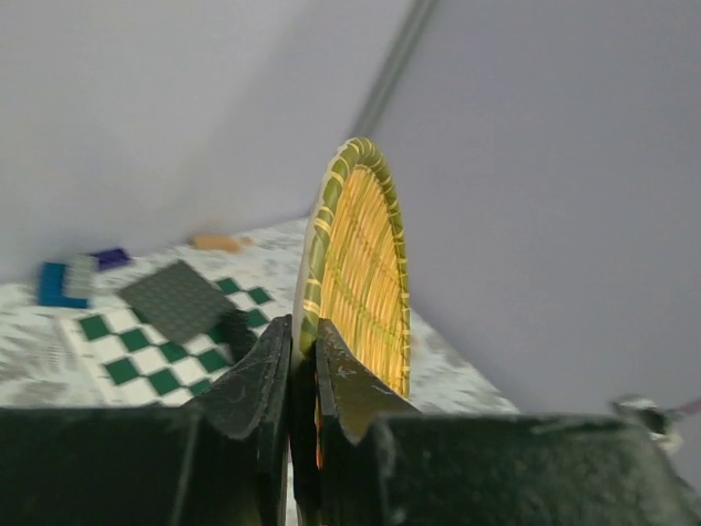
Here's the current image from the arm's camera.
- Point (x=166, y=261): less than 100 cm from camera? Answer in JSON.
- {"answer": true}
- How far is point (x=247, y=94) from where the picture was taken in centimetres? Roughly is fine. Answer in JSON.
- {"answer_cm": 68}
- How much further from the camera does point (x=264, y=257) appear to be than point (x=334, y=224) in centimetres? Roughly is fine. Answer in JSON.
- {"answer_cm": 71}
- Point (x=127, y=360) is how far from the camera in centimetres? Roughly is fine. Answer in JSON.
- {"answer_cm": 58}
